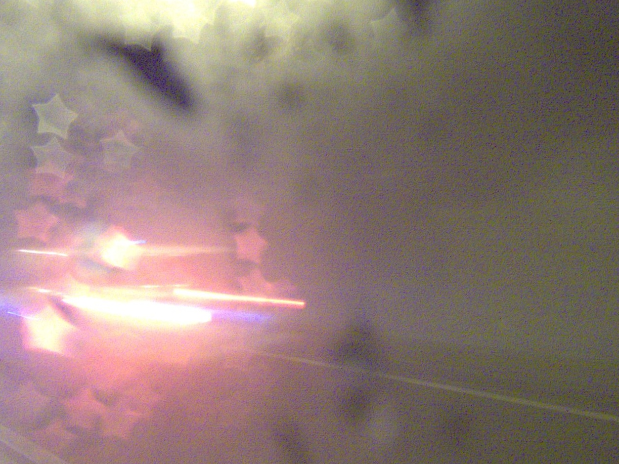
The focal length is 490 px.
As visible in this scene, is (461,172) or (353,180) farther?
(353,180)

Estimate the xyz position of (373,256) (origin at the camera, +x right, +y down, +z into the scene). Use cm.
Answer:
(97, 37, 759)

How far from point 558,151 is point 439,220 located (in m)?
1.64

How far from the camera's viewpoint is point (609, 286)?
18.8ft

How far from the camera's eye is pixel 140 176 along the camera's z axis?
11.2m

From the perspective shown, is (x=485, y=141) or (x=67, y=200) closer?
(x=485, y=141)

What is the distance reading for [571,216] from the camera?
6.03 meters

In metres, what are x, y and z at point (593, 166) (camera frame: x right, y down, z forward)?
(3.25, -0.73, 5.91)

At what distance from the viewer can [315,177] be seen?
27.3 ft

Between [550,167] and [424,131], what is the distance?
1.67m

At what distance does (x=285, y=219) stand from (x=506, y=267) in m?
3.74

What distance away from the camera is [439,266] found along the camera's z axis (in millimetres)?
6989

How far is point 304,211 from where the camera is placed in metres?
8.47

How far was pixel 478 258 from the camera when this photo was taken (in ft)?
21.8

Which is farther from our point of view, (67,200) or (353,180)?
(67,200)

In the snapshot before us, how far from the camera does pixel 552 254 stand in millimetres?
6107

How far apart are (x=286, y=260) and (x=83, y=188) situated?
7109 mm

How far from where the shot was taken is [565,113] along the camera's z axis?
6.07 metres

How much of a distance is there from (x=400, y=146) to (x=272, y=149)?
8.06 feet

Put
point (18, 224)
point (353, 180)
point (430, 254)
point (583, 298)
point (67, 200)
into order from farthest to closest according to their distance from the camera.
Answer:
point (18, 224) > point (67, 200) > point (353, 180) > point (430, 254) > point (583, 298)

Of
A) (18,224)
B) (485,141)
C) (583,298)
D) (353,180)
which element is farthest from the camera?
(18,224)

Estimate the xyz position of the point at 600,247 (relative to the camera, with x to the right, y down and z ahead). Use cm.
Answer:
(328, 18, 580)

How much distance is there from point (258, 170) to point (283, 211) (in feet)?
2.90
